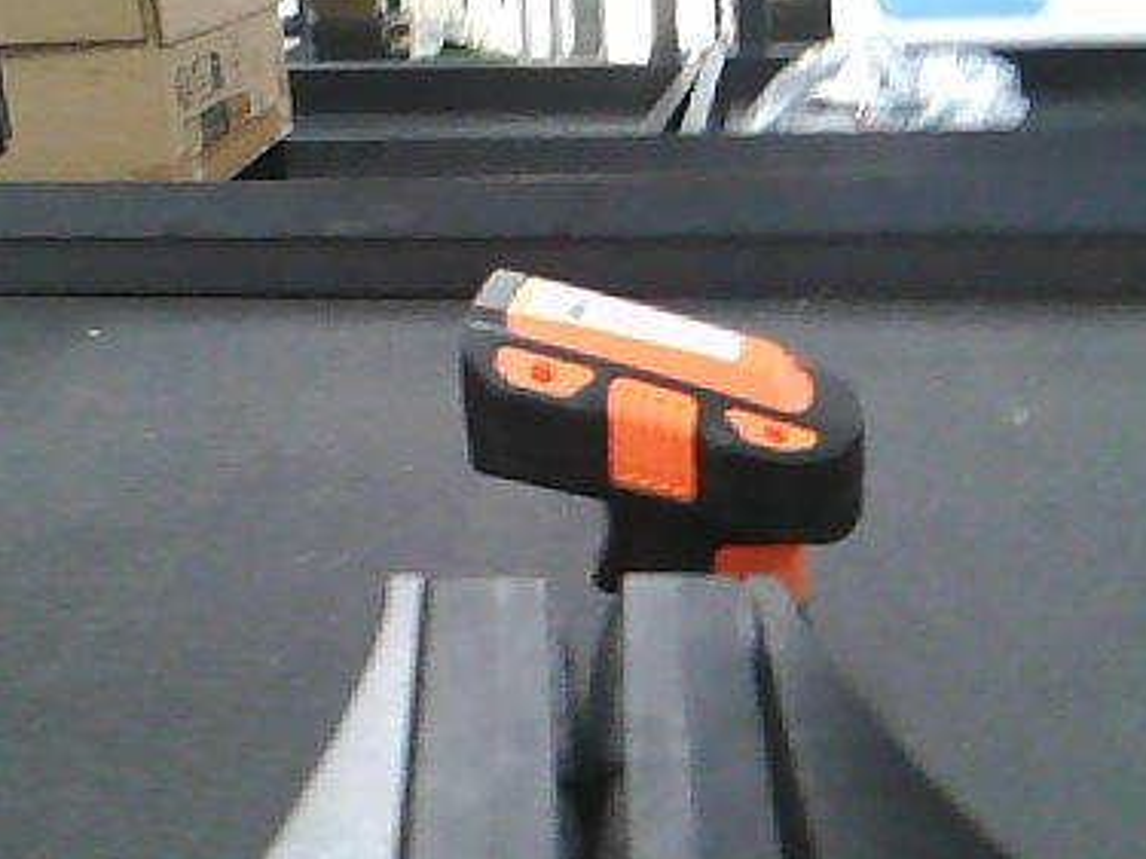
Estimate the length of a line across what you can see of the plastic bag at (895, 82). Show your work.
Real span ~ 27.7 cm
Edge pixels: (770, 85), (1018, 81)
Span in pixels = sqrt((1018 - 770)**2 + (85 - 81)**2) = 248 px
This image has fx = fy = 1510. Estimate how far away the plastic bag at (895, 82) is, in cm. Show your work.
Depth = focal length * real span / span in pixels = 1510 * 27.7 / 248 = 168.7 cm
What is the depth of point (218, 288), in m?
1.005
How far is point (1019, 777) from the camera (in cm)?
49.7
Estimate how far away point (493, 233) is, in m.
0.965
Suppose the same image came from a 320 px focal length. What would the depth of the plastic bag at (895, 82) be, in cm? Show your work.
Depth = focal length * real span / span in pixels = 320 * 27.7 / 248 = 35.7 cm
